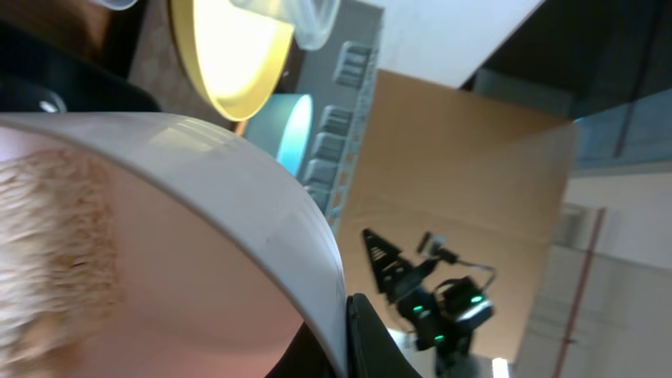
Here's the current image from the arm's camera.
> Say how much deeper the spot at pixel (393, 217) sits than the spot at pixel (458, 308).
about 57.3 centimeters
> Say how much deeper the spot at pixel (571, 288) sits than the spot at pixel (333, 83).
about 212.2 centimeters
> Say how much deeper the spot at pixel (549, 50) sits than the spot at pixel (295, 90).
about 131.6 centimeters
> Can you tell how far the spot at pixel (540, 321) is from the camera?
about 270.2 centimeters
